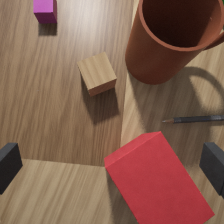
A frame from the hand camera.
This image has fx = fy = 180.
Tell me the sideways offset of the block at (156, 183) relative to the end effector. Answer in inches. right: 1.5 inches
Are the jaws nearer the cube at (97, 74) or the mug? the cube
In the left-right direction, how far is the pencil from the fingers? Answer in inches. right: 4.5 inches
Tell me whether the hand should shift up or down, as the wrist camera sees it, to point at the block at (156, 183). down
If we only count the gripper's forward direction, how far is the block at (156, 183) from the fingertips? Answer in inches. 1.0 inches
